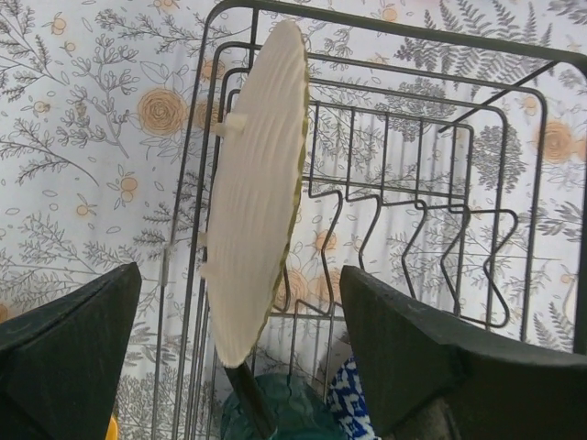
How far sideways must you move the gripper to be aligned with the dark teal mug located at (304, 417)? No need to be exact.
It's 4 centimeters to the right.
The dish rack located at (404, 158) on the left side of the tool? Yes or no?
no
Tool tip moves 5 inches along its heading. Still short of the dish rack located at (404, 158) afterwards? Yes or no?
yes
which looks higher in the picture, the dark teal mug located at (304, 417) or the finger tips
In the picture, the finger tips appear higher than the dark teal mug located at (304, 417).
